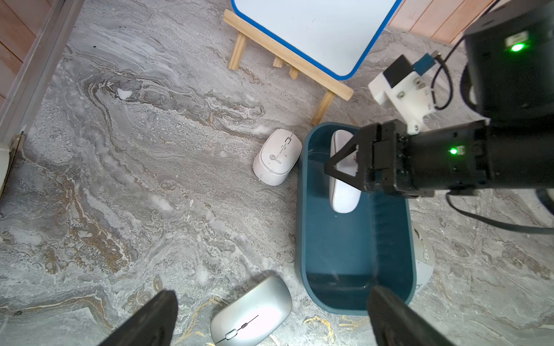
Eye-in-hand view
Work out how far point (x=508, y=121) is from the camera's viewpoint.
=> 0.137m
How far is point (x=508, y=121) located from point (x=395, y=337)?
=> 0.156m
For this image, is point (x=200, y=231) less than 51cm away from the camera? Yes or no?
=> Yes
